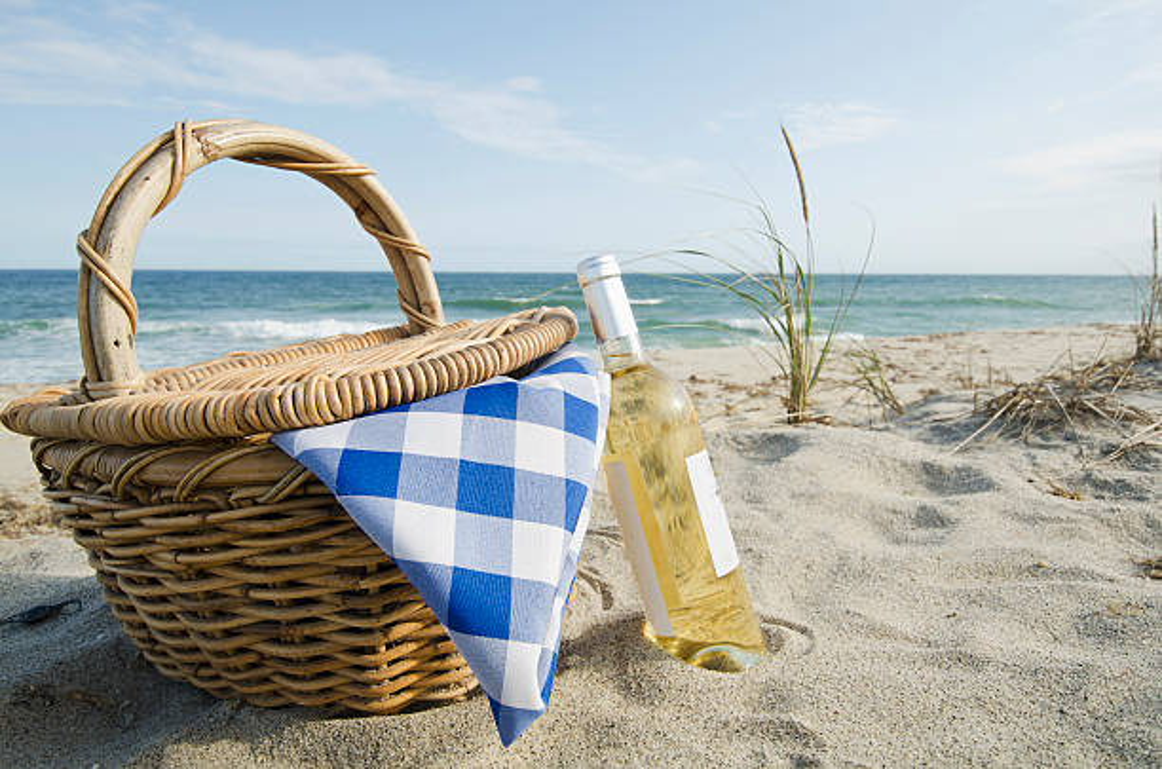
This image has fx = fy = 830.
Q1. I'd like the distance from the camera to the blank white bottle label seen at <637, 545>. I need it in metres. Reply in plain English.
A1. It's roughly 0.567 m from the lens.

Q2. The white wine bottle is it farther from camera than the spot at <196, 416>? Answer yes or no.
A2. Yes

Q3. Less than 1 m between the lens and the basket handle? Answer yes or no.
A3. Yes

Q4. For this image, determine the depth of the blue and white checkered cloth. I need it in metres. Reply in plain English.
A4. Roughly 0.485 m from the viewpoint.

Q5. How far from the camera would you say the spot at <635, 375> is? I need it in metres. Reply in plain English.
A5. Roughly 0.579 m.

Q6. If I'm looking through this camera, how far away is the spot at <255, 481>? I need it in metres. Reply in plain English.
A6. Roughly 0.481 m from the viewpoint.

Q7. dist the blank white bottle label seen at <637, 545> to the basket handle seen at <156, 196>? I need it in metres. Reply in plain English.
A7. Around 0.412 m.

